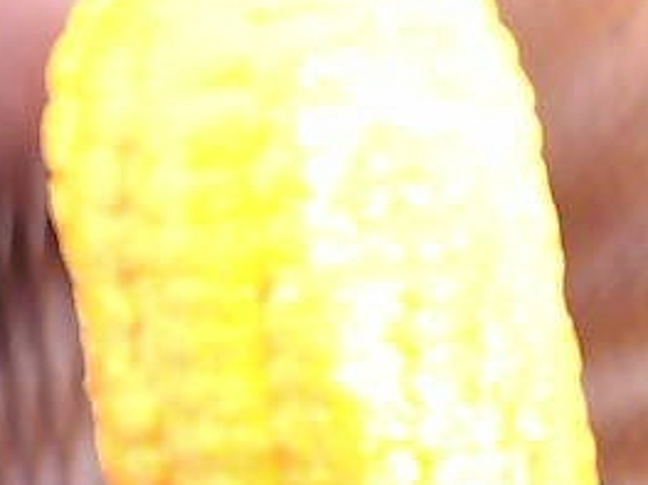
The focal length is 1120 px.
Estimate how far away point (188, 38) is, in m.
0.09
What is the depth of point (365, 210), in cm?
8.5
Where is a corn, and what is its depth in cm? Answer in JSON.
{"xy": [304, 208], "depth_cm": 8.4}
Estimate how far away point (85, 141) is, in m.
0.09
